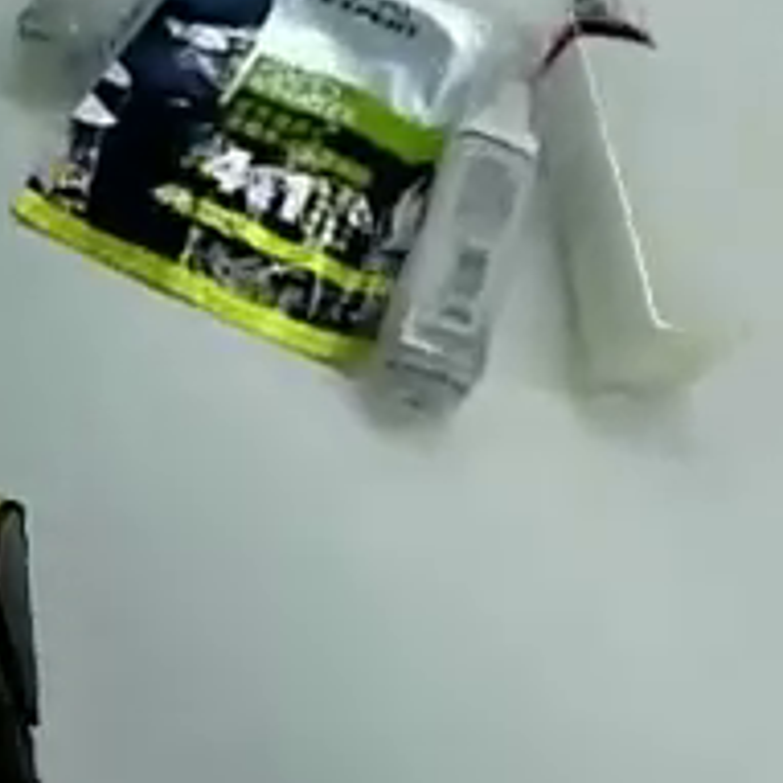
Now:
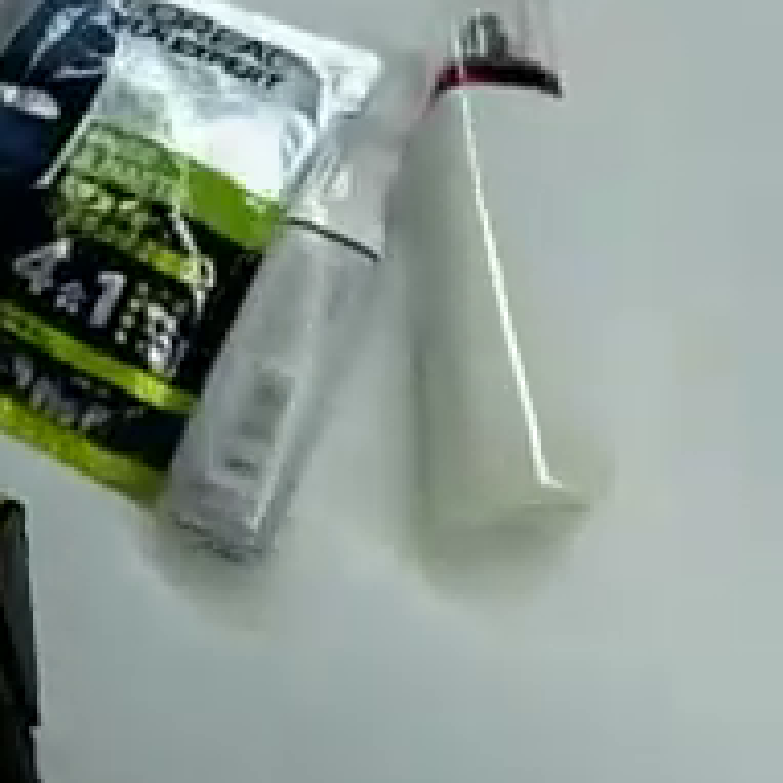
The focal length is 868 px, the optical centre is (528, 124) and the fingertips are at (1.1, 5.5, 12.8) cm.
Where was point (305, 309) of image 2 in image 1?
[493, 197]
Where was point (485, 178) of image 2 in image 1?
[605, 109]
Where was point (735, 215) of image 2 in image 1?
[774, 162]
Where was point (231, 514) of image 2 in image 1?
[453, 353]
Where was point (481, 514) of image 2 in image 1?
[628, 371]
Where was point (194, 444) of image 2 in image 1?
[403, 305]
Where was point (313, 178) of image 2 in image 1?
[465, 104]
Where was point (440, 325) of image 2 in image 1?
[580, 222]
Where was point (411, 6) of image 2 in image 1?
out of view
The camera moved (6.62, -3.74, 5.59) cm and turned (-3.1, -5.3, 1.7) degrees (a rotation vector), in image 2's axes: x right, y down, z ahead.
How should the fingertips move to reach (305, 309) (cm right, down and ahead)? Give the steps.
Same point in image 1: (493, 197)
Lens distortion: small
Without the rotation = (493, 197) rotated by (3.1, 5.3, -1.7) degrees = (575, 150)
Parallax in x = 575 - 305 = 270 px
Pixels from centre = 575 - 528 = 47 px
Depth = (focal length * move right - pixels from centre * move ahead) / parallax = (868 * 6.62 - 47 * 5.59) / 270 = (5746.16 - 262.73) / 270 = 5483.43 / 270 = 20.3 cm
Right of the camera ~ -5.4 cm
Down from the camera ~ 4.5 cm
Offset = (right, down, depth) - fingertips = (-5.4, 4.5, 20.3) - (1.1, 5.5, 12.8) = (-6.5, -1.0, 7.5) cm
Between the fingers? no
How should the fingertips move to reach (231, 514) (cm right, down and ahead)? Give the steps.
Same point in image 1: (453, 353)
Lens distortion: too large to triangulate
Estimated depth ~ 16.8 cm
Right of the camera ~ -6.5 cm
Down from the camera ~ 8.5 cm
Offset = (right, down, depth) - fingertips = (-6.5, 8.5, 16.8) - (1.1, 5.5, 12.8) = (-7.6, 3.0, 4.0) cm
Between the fingers? no
